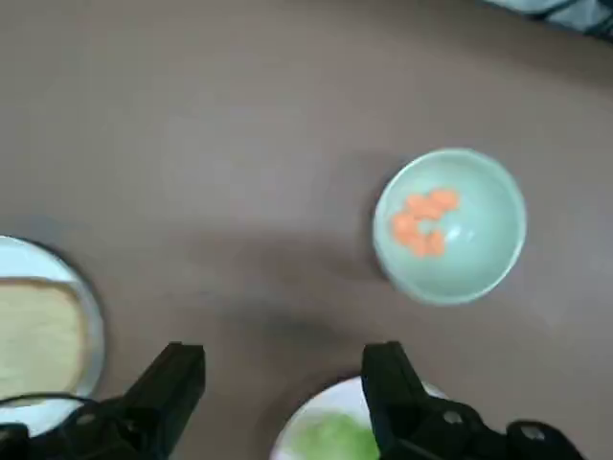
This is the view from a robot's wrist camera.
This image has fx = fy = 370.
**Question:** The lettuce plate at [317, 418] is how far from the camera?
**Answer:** 33.3 cm.

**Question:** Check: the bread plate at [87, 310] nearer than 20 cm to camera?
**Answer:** No

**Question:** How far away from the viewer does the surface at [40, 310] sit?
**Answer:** It's roughly 30.7 cm from the lens.

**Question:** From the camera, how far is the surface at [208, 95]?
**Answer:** 32.8 cm.

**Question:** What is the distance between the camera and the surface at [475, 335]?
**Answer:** It's about 35.5 cm away.

